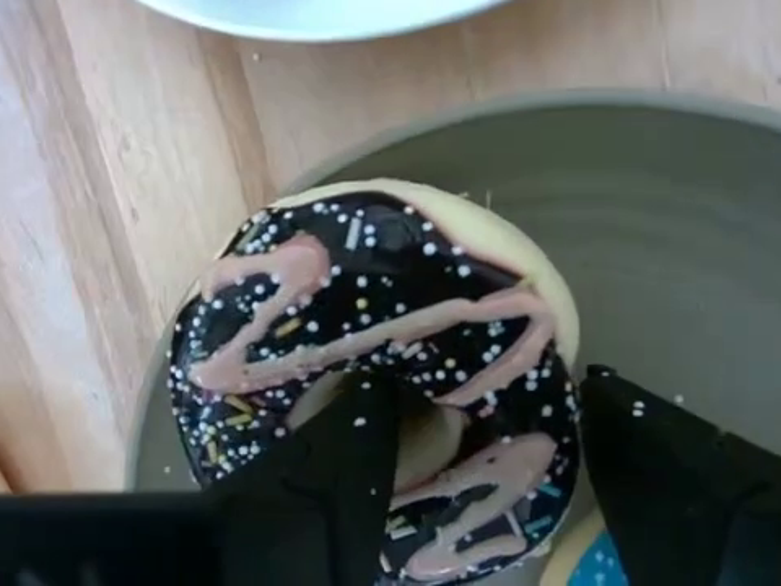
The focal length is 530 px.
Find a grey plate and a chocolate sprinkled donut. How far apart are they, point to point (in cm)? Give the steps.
Grey plate: at (762, 244), depth ≈ 10.0 cm
Chocolate sprinkled donut: at (388, 367), depth ≈ 8.8 cm
Gap in the image plane ≈ 7.3 cm
Depth gap = 10.0 − 8.8 = 1.2 cm
Straight-line distance = √(gap in the image plane² + depth gap²) = √(7.3² + 1.2²) = 7.4 cm
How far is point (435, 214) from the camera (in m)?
0.084
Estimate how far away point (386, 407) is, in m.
0.087
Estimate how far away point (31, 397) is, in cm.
15.9
